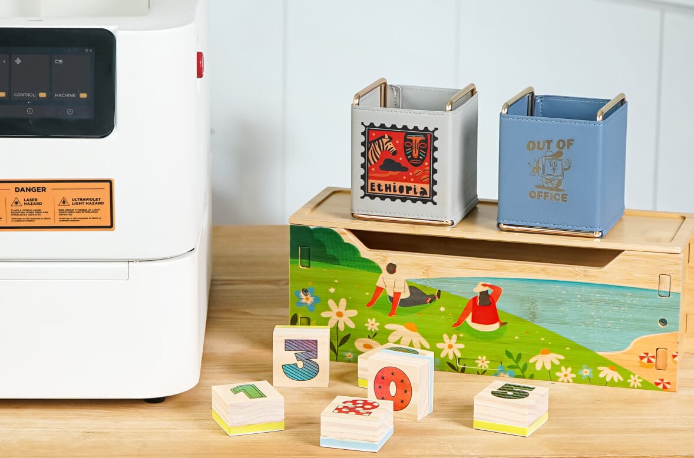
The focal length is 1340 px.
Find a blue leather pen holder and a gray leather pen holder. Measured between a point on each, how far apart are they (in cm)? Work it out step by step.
Blue leather pen holder: at (562, 163), depth ≈ 100.7 cm
Gray leather pen holder: at (414, 153), depth ≈ 103.7 cm
Difference in the image plane ≈ 11.0 cm
Depth difference = 103.7 - 100.7 = 3.0 cm
Straight-line distance = sqrt(difference in the image plane^2 + depth difference^2) = sqrt(11.0^2 + 3.0^2) = 11.4 cm
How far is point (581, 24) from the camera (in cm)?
142.4
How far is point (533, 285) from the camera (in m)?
1.019
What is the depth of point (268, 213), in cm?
147.0
